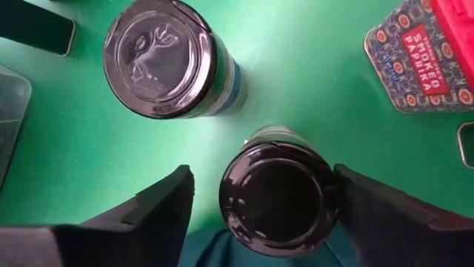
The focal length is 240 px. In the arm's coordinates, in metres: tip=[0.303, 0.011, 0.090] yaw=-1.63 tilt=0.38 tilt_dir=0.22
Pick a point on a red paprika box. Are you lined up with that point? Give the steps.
Red paprika box: at (429, 60)
Spot straight below the gripper: (261, 177)
Offset right in the picture ≈ 0.082 m
Offset up in the picture ≈ 0.056 m
Picture right, in the arm's axes = (cos(yaw), sin(yaw)) = (cos(-1.63), sin(-1.63)) = (-0.059, -0.998)
Picture up, in the arm's axes = (-sin(yaw), cos(yaw)) = (0.998, -0.059)
Move = offset right × picture right + offset up × picture up = 0.082 × (-0.059, -0.998) + 0.056 × (0.998, -0.059) = (0.051, -0.085) m
Goal = tip + move = (0.303, 0.011) + (0.051, -0.085) = (0.354, -0.074) m
Length of the move = √(0.051² + (-0.085)²) = 0.099 m
Lined up (within 0.02 m)? 0.099 ≥ 0.02, so no
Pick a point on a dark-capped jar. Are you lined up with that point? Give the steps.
Dark-capped jar: at (278, 196)
Spot straight below the gripper: (261, 177)
Offset right in the picture ≈ 0.006 m
Offset up in the picture ≈ -0.003 m
Picture right, in the arm's axes = (cos(yaw), sin(yaw)) = (cos(-1.63), sin(-1.63)) = (-0.059, -0.998)
Picture up, in the arm's axes = (-sin(yaw), cos(yaw)) = (0.998, -0.059)
Move = offset right × picture right + offset up × picture up = 0.006 × (-0.059, -0.998) + (-0.003) × (0.998, -0.059) = (-0.003, -0.006) m
Goal = tip + move = (0.303, 0.011) + (-0.003, -0.006) = (0.300, 0.005) m
Length of the move = √((-0.003)² + (-0.006)²) = 0.007 m
Lined up (within 0.02 m)? 0.007 < 0.02, so yes
